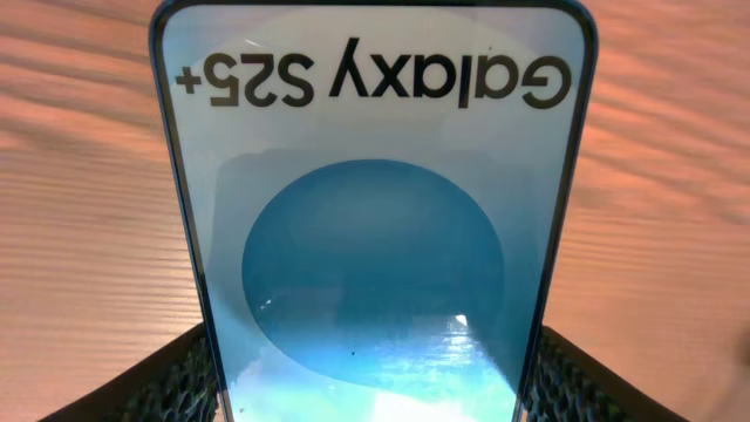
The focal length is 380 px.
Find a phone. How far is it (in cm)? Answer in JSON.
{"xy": [373, 122], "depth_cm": 6.8}
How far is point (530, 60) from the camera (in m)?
0.064
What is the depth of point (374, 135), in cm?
6.9
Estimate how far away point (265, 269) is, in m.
0.079
